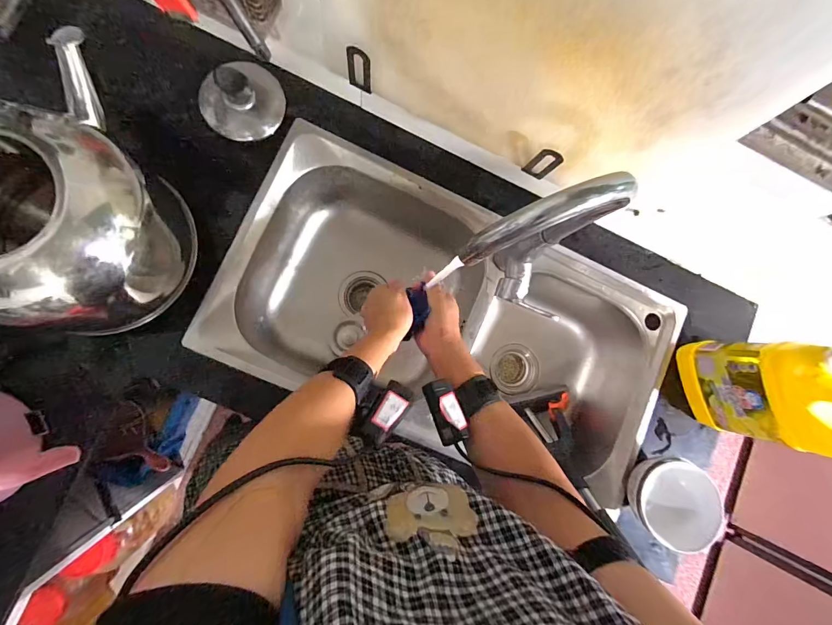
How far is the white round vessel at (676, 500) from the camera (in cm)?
57.7
